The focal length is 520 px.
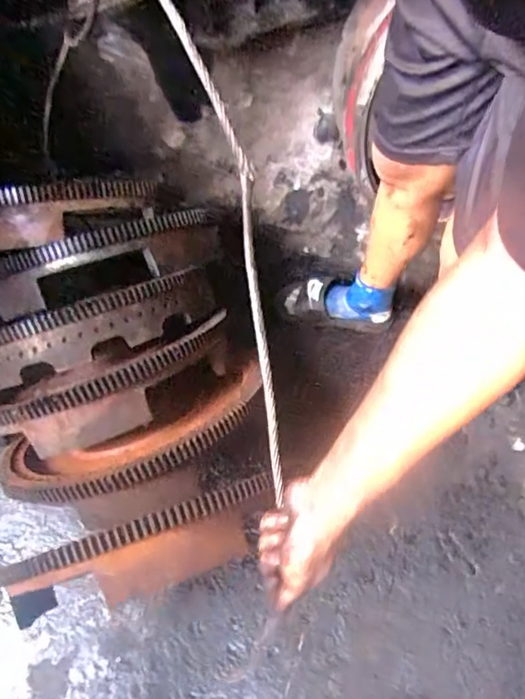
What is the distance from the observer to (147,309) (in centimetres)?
91.5

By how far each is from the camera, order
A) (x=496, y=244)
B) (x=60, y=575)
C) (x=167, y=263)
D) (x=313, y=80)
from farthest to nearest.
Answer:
1. (x=313, y=80)
2. (x=167, y=263)
3. (x=60, y=575)
4. (x=496, y=244)

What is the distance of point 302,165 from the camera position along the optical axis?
1436 mm

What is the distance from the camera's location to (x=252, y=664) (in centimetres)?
97.7

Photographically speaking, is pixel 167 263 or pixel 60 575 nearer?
pixel 60 575

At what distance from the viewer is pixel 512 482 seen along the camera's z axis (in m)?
1.106

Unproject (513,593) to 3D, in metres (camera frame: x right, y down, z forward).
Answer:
(0.534, 0.519, 1.006)

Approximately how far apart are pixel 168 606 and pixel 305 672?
1.016 ft

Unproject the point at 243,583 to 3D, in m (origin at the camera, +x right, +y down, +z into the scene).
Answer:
(-0.038, 0.487, 1.037)

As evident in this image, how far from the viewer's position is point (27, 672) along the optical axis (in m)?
1.009

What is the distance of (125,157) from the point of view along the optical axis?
135.6cm

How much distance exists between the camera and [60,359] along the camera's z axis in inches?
34.98

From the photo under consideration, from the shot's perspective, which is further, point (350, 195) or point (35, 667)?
point (350, 195)

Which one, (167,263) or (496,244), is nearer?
(496,244)

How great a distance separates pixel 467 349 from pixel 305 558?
0.718ft

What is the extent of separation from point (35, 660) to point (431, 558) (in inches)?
32.93

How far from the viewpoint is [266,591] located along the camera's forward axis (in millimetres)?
1028

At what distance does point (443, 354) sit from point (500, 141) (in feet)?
1.010

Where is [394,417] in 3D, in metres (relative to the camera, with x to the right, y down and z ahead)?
(0.107, 0.055, 0.410)

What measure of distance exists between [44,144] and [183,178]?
1.338ft

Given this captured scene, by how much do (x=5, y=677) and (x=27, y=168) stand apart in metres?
1.007

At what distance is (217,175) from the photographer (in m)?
1.529

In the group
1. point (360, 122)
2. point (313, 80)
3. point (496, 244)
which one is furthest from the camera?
point (313, 80)
